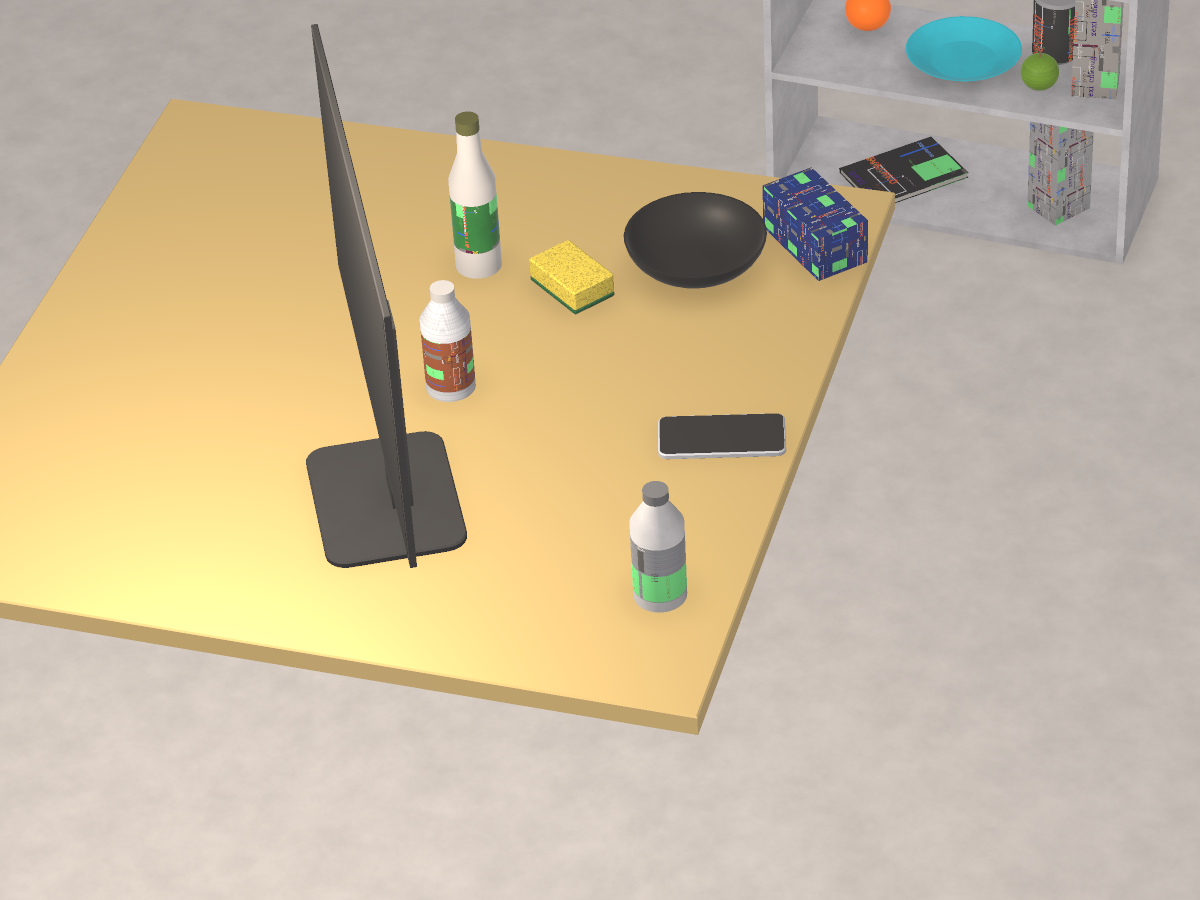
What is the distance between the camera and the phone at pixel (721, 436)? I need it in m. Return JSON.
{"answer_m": 4.5}
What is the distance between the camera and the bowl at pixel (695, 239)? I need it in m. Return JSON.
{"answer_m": 4.8}
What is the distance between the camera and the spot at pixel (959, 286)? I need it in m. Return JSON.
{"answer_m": 5.8}
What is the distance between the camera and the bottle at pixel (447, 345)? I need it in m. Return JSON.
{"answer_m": 4.5}
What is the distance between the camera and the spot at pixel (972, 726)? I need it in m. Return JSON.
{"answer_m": 5.1}
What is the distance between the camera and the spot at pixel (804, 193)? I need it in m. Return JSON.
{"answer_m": 4.8}
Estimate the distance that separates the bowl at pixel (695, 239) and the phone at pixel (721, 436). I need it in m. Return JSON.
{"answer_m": 0.4}
